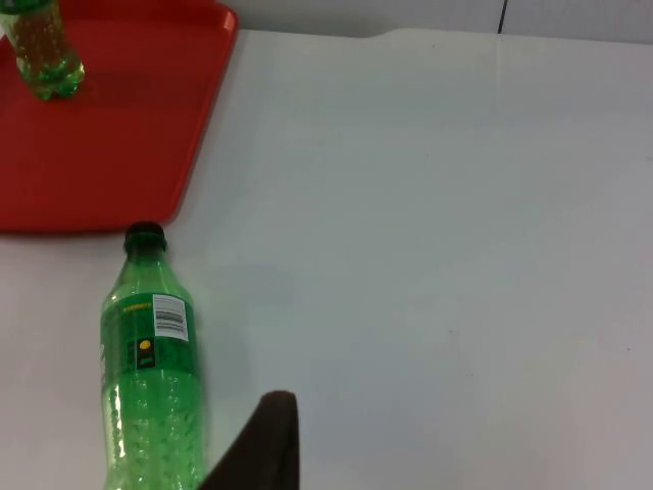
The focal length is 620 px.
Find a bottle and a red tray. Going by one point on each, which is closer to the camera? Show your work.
Bottle: at (148, 349), depth ≈ 38.3 cm
Red tray: at (100, 158), depth ≈ 57.3 cm
Comparison: 38.3 < 57.3
Closer: bottle
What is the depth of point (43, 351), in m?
0.45
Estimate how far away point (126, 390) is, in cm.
36.7
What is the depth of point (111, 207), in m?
0.53
